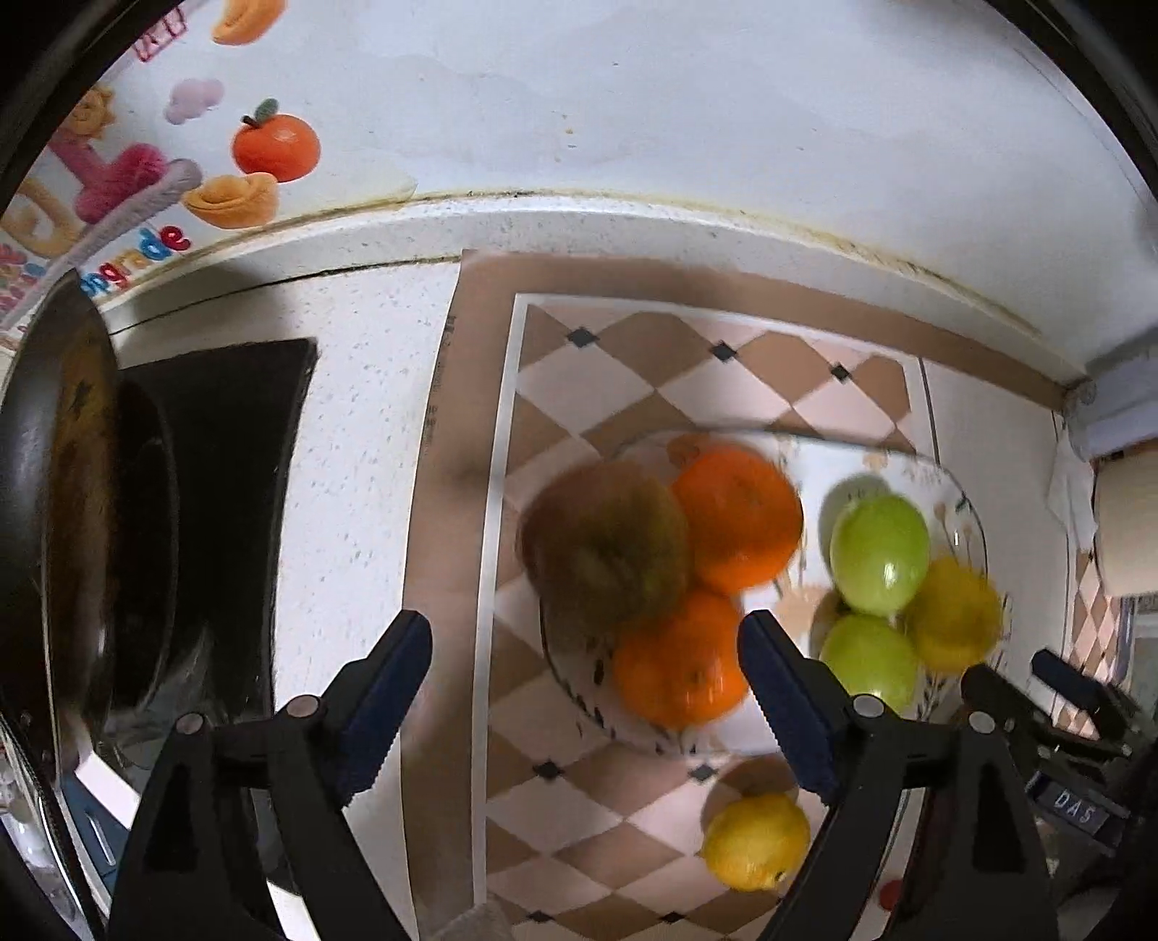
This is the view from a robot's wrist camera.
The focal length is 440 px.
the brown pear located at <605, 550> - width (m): 0.057
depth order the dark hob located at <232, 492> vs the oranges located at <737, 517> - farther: dark hob
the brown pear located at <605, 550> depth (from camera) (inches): 5.4
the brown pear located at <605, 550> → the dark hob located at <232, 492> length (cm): 24.4
